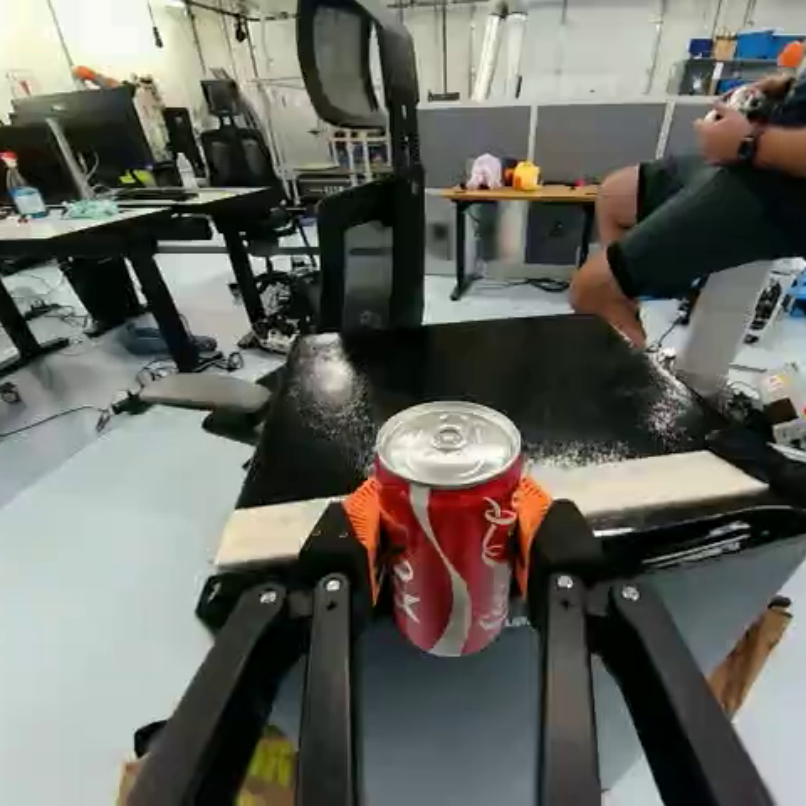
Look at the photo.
At its longest, the red can measures roughly 11.3 centimetres.
A grasp on the red can requires a jaw opening of about 5.0 centimetres.
The red can is at a depth of 14.6 centimetres.
